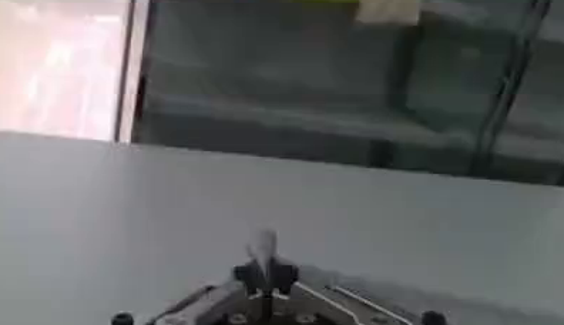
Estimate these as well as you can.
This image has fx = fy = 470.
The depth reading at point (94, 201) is 419 mm.
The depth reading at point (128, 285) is 324 mm.
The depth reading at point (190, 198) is 473 mm.
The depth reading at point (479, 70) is 1368 mm.
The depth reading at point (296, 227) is 475 mm.
